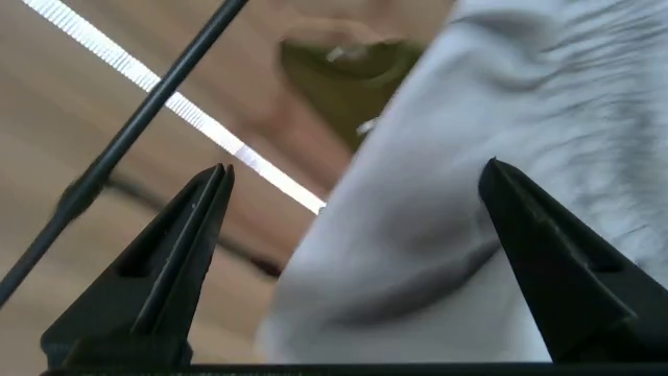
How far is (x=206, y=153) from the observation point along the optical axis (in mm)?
726

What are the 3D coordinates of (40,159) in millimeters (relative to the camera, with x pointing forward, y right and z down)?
(580, -498, -55)

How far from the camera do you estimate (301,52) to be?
0.531 m

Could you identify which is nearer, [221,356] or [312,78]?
[312,78]

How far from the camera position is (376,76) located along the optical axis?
465 mm

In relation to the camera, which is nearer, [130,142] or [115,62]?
[130,142]

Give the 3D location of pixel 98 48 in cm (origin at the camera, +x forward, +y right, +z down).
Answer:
(57.3, -39.3, -24.4)

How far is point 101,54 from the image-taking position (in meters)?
0.577

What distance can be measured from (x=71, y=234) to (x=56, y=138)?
7.56 inches

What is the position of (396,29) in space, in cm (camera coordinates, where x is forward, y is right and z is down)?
(83.9, 16.6, -40.2)

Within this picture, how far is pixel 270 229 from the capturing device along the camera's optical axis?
897mm

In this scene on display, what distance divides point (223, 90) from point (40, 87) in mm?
300

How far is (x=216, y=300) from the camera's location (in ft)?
2.828

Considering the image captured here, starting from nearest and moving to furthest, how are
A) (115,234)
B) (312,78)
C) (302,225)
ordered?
(312,78) < (115,234) < (302,225)

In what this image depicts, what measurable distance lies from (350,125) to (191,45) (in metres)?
0.330

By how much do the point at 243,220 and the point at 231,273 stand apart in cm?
14.3

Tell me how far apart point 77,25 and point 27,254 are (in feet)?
1.220

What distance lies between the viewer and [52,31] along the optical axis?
538 millimetres

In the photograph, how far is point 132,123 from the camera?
0.424 m

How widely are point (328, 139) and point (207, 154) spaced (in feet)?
0.972

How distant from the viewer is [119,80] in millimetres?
604

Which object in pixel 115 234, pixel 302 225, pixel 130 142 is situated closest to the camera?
pixel 130 142

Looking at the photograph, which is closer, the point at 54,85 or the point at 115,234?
the point at 54,85
